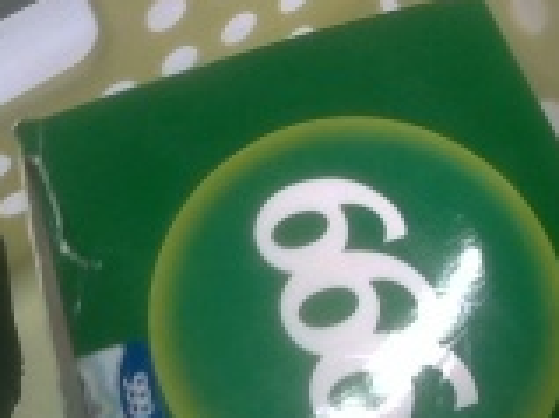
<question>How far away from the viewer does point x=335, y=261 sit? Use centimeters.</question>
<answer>9.9 cm</answer>
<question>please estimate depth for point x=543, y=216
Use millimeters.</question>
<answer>101 mm</answer>
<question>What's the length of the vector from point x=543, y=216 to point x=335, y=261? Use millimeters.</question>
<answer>28 mm</answer>
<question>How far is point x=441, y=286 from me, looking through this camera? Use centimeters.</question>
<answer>9.7 cm</answer>
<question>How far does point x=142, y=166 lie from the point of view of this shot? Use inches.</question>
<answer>4.2 in</answer>
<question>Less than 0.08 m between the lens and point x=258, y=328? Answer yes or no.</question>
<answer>no</answer>
